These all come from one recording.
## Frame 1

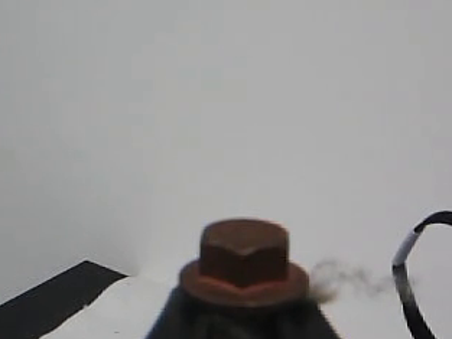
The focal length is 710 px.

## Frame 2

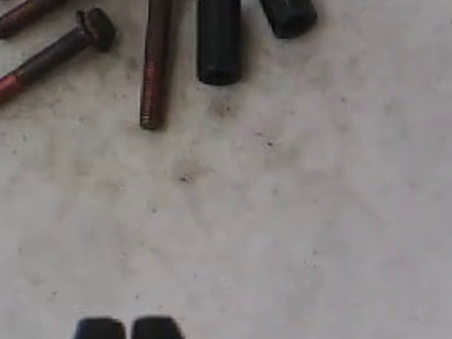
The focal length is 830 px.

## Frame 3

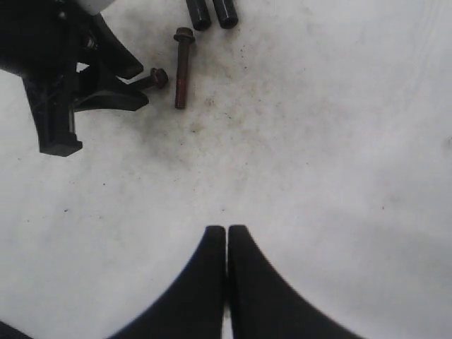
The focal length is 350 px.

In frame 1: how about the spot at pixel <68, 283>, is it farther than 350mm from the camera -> yes
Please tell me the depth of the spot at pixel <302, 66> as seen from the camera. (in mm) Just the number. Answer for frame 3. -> 307
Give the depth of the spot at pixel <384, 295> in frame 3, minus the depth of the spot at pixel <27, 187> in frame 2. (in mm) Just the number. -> -74
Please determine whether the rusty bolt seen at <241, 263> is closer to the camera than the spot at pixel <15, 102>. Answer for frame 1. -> yes
